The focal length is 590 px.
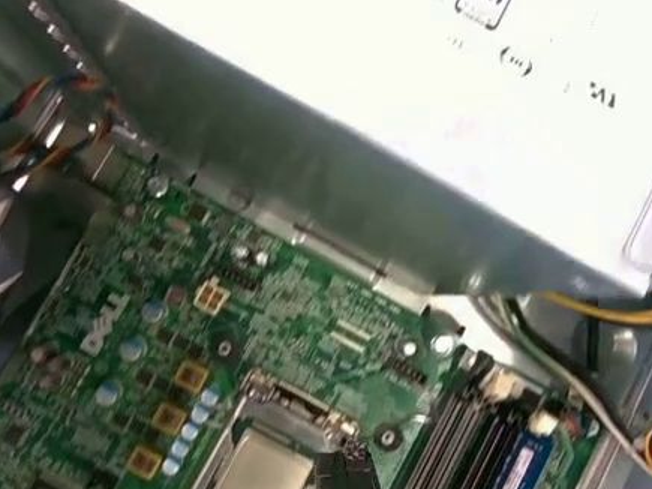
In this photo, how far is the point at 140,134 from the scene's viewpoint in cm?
24.1

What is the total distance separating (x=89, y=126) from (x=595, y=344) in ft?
0.744

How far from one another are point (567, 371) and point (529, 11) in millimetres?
180

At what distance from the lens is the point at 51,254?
0.577 ft

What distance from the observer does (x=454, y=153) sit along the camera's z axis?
0.350 feet

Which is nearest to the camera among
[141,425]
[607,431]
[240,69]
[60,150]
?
[240,69]

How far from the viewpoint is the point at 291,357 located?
0.790ft

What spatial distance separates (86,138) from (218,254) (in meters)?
0.071

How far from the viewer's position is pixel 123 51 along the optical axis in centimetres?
13.4

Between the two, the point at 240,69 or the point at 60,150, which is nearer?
the point at 240,69

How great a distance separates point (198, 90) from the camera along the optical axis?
133 millimetres

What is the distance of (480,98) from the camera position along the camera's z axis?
108mm

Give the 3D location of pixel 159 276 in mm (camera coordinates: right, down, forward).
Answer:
(-67, 13, 238)

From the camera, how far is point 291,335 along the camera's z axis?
9.52 inches

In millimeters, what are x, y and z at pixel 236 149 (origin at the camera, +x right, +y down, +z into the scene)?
(-27, -28, 174)

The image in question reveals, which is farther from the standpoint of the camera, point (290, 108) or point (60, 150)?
point (60, 150)

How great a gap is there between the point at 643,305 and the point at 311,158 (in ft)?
0.670

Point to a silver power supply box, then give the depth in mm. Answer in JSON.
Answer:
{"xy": [430, 27], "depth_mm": 108}
